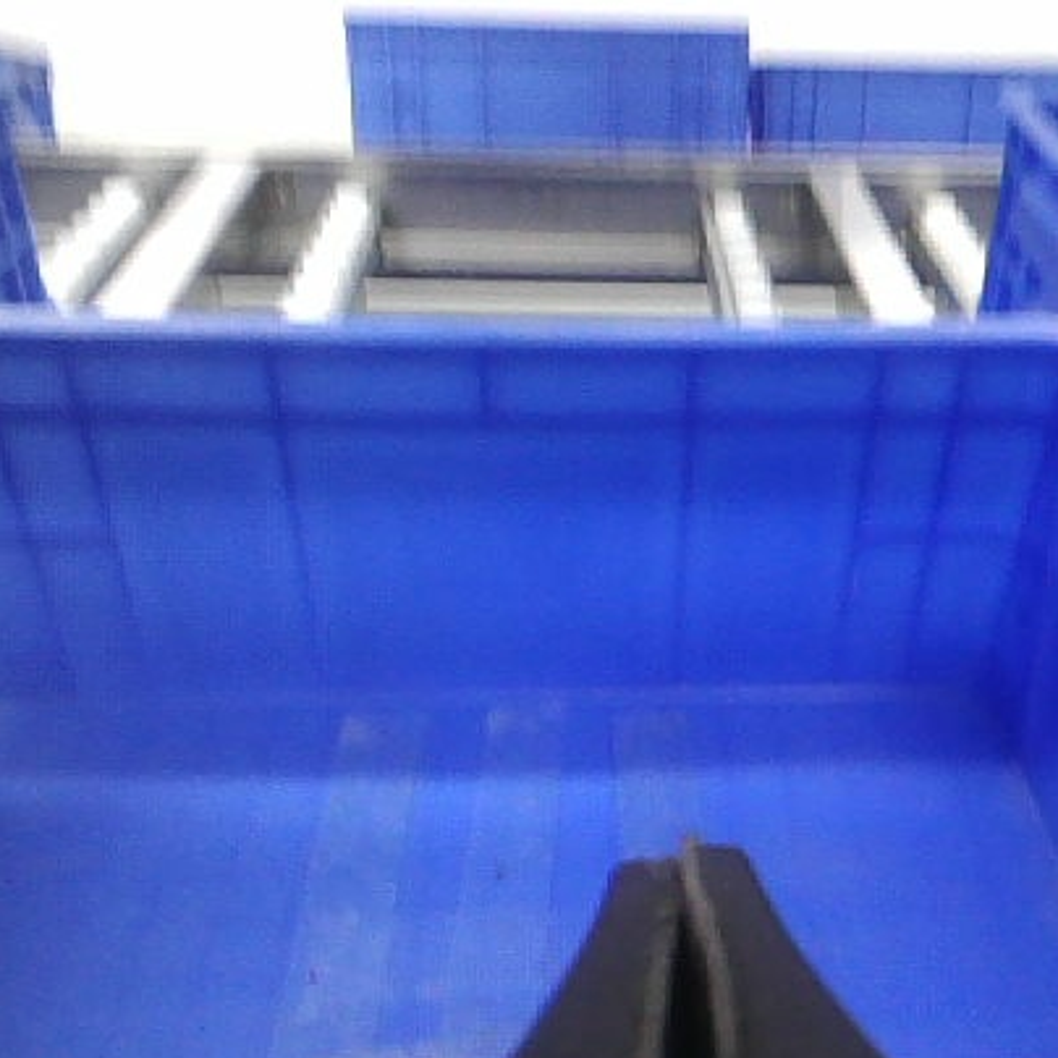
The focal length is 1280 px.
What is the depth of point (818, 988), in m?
0.090
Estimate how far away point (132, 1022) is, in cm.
36.3
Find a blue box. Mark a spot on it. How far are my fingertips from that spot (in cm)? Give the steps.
Where the fingertips would meet: at (683, 949), depth ~ 11.7 cm
Blue box: at (436, 85), depth ~ 107.4 cm
Forward = object depth - fingertip depth = 107.4 - 11.7 = 95.7 cm
Right of the fingertips ~ -20.0 cm
Down from the fingertips ~ -46.1 cm
Total distance = sqrt(forward**2 + right**2 + down**2) = sqrt(95.7**2 + (-20.0)**2 + (-46.1)**2) = 108.1 cm
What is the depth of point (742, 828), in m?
0.439
